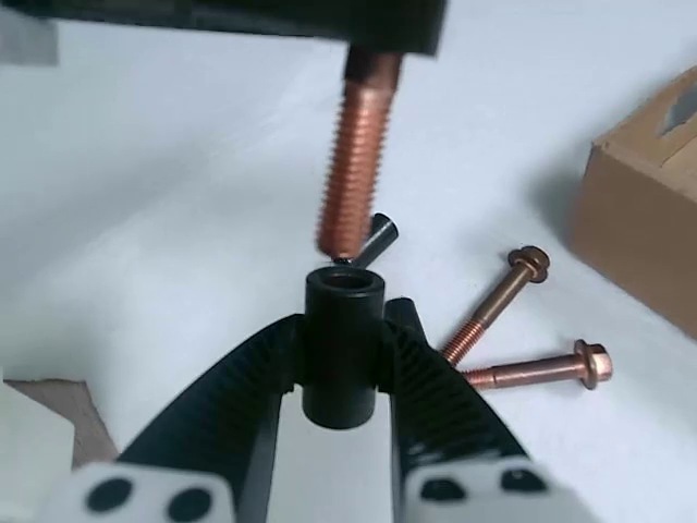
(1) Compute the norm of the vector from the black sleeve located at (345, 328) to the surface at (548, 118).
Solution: 25.7 cm
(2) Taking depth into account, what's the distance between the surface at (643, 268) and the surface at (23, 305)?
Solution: 30.6 cm
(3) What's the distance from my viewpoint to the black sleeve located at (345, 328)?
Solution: 12.0 cm
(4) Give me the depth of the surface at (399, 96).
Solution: 34.5 cm
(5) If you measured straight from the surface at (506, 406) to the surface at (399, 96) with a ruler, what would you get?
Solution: 22.8 cm
